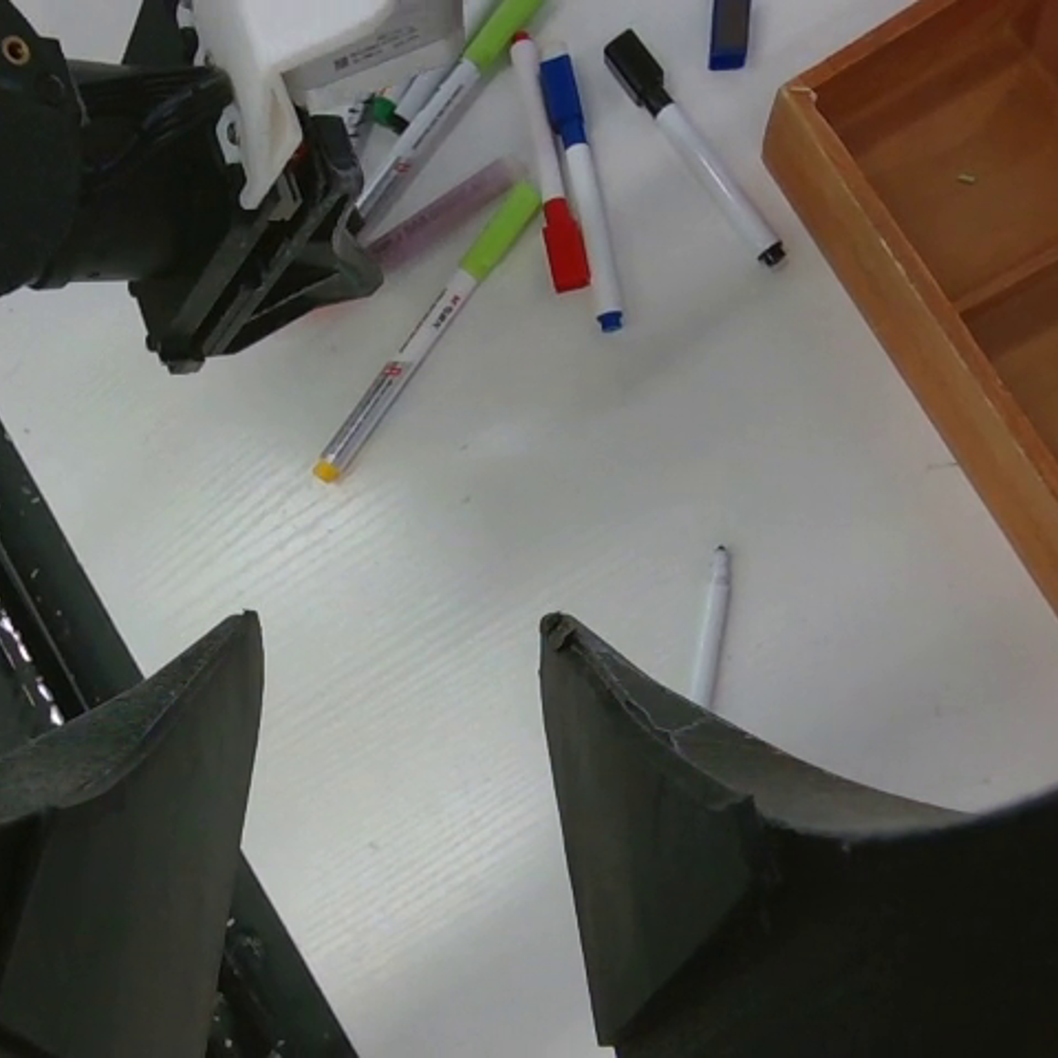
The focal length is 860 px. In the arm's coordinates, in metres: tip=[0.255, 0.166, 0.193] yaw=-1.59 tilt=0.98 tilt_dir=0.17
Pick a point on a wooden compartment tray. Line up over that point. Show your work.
Wooden compartment tray: pixel (942, 153)
Going straight down, the gripper lands at: (534, 608)
Offset right in the image ≈ 0.142 m
Offset up in the image ≈ 0.157 m
Image right, in the arm's axes = (cos(yaw), sin(yaw)) = (cos(-1.59), sin(-1.59)) = (-0.019, -1.000)
Image up, in the arm's axes = (-sin(yaw), cos(yaw)) = (1.000, -0.019)
Move = offset right * image right + offset up * image up = 0.142 * (-0.019, -1.000) + 0.157 * (1.000, -0.019) = (0.154, -0.145) m
Target = tip + move = (0.255, 0.166) + (0.154, -0.145) = (0.409, 0.021) m
Distance to move = sqrt(0.154^2 + (-0.145)^2) = 0.212 m
Lined up before moving (within 0.02 m)? 0.212 >= 0.02, so no
